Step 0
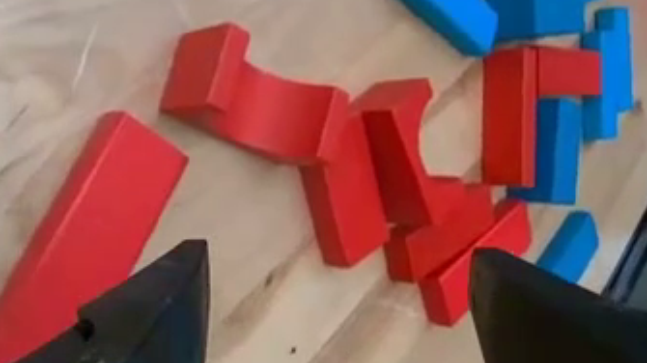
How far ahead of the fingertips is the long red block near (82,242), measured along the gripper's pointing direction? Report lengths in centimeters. Approx. 7.4 cm
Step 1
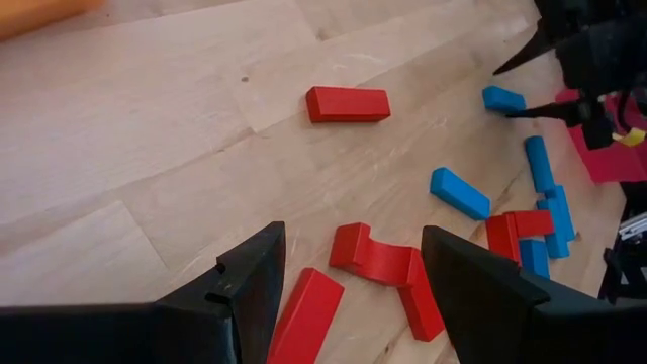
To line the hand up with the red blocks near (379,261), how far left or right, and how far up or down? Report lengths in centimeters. 3.0 cm right; 8.3 cm down
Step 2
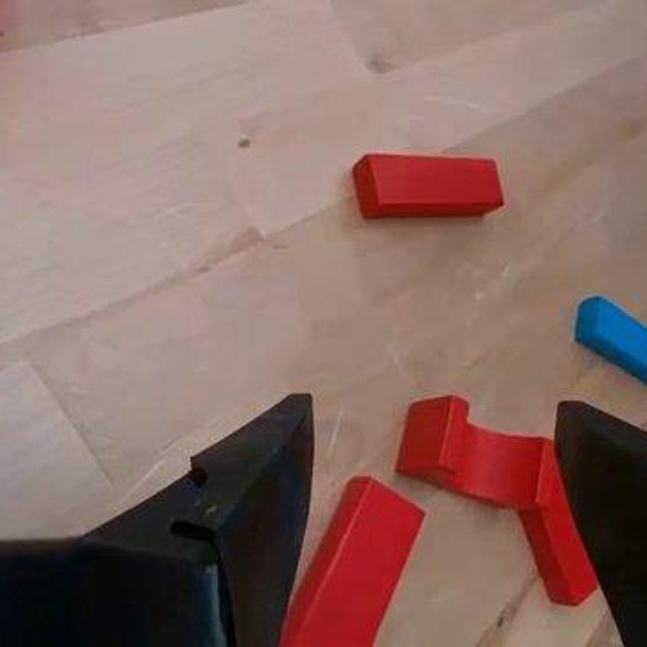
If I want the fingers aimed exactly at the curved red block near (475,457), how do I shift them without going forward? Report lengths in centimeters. 2.7 cm right; 7.8 cm down
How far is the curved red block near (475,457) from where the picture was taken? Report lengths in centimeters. Approx. 24.3 cm
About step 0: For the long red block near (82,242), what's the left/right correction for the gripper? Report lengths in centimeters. 7.3 cm left
